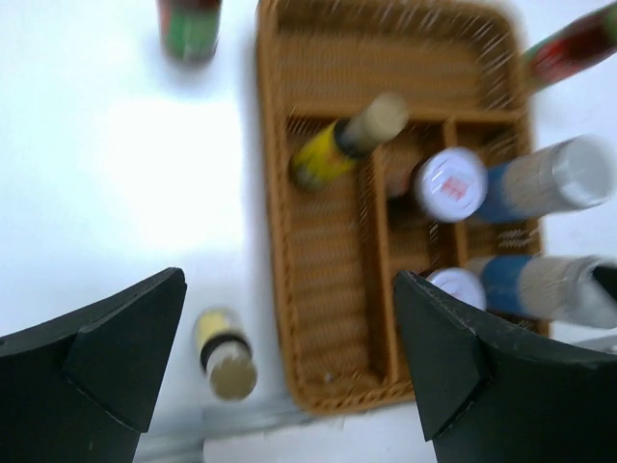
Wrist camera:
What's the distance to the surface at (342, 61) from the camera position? 408 millimetres
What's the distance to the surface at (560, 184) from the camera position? 293 millimetres
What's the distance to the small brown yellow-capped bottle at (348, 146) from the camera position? 274 millimetres
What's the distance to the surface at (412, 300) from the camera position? 126 millimetres
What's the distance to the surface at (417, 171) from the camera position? 334 millimetres
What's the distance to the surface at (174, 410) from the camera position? 351 millimetres
